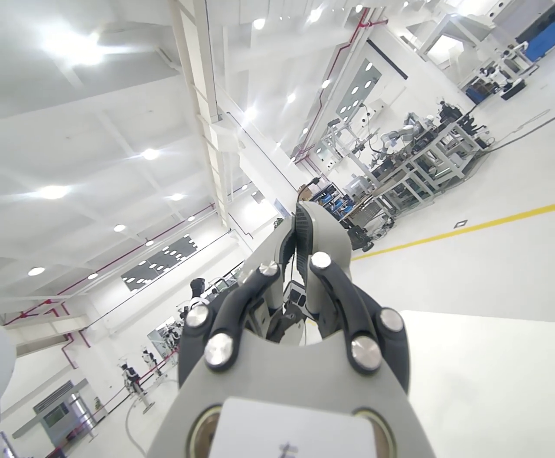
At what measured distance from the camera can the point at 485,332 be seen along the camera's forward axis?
419 mm

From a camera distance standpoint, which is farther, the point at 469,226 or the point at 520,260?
the point at 469,226

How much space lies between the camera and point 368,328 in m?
0.062

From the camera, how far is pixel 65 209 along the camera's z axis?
3.924 metres

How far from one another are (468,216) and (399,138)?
2129 mm

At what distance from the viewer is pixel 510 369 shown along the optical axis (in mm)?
336

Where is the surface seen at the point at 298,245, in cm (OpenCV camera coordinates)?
(0.3, 1.8, 11.2)

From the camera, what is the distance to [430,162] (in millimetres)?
3529

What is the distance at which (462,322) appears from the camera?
47.2 cm

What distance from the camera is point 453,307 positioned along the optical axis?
1.358m

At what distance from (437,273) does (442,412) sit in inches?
69.66

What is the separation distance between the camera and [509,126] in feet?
11.318

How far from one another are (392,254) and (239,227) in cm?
510.3

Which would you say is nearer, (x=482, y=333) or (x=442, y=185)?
(x=482, y=333)

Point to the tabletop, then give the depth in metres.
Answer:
(476, 346), 0.406 metres

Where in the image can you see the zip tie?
(306, 186)

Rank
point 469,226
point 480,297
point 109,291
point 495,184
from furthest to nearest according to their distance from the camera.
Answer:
point 109,291 > point 495,184 > point 469,226 > point 480,297

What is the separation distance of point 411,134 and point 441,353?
395.2 centimetres

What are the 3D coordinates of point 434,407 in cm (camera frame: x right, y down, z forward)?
(26.5, 36.5, 36.4)
